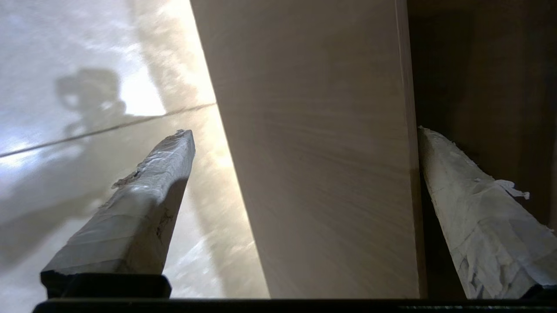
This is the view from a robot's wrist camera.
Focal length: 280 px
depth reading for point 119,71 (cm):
42
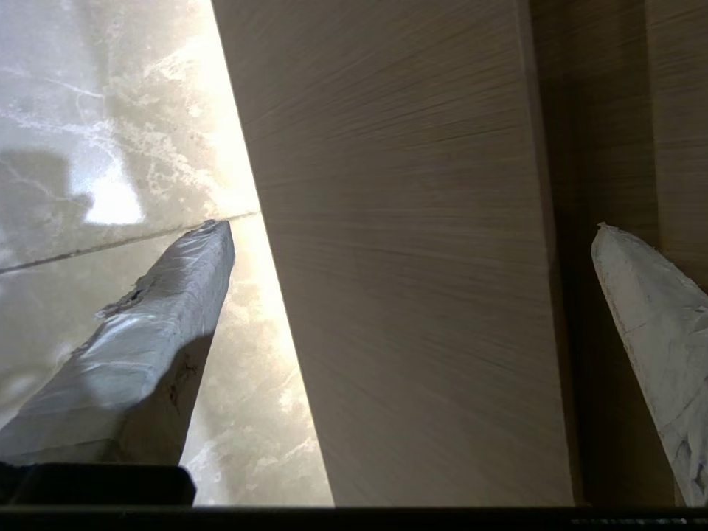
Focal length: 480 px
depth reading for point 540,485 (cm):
16
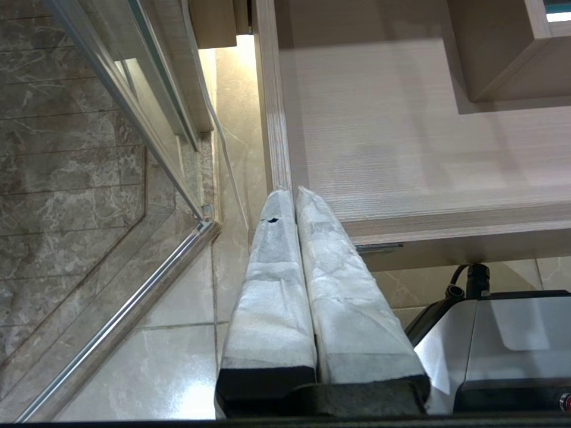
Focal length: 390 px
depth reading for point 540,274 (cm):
71
